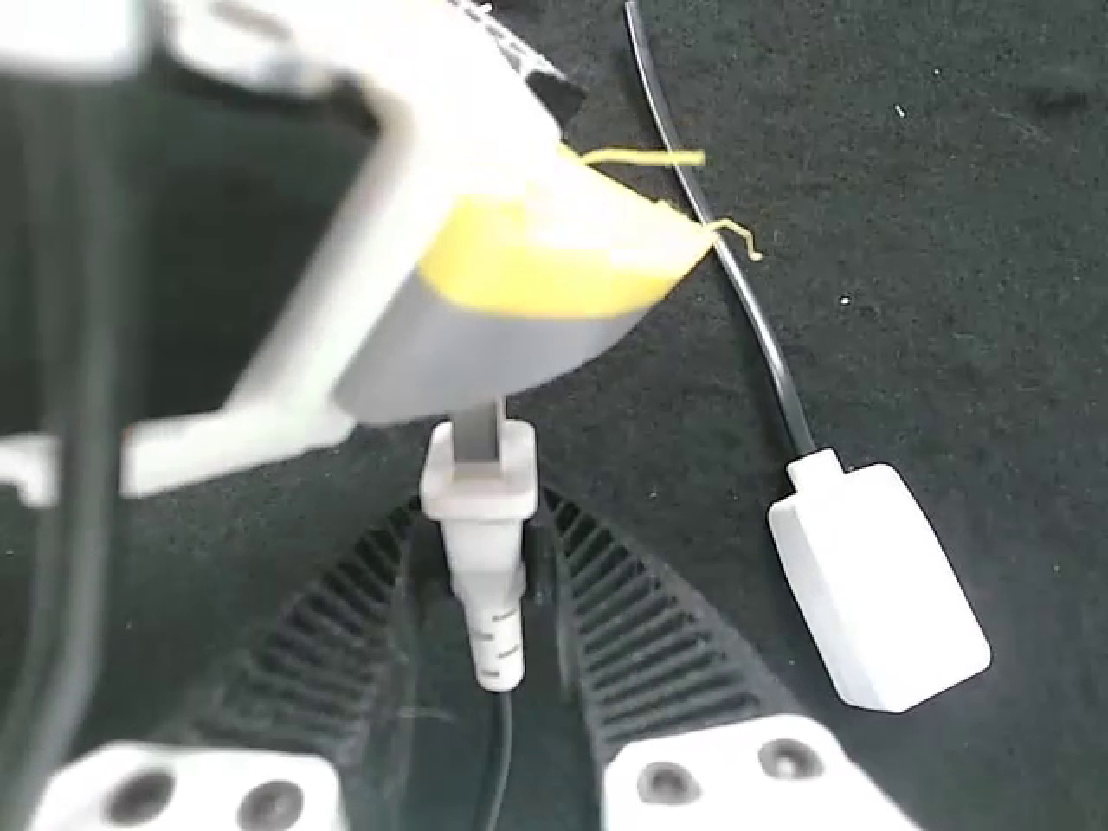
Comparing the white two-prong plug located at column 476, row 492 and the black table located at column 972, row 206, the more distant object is the black table.
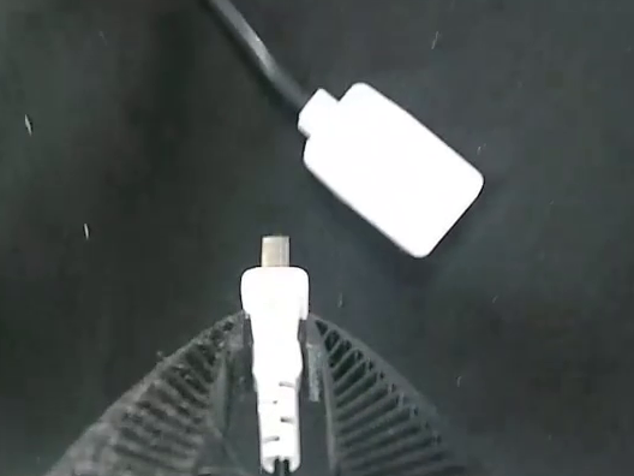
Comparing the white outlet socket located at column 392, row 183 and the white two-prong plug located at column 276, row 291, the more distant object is the white outlet socket.
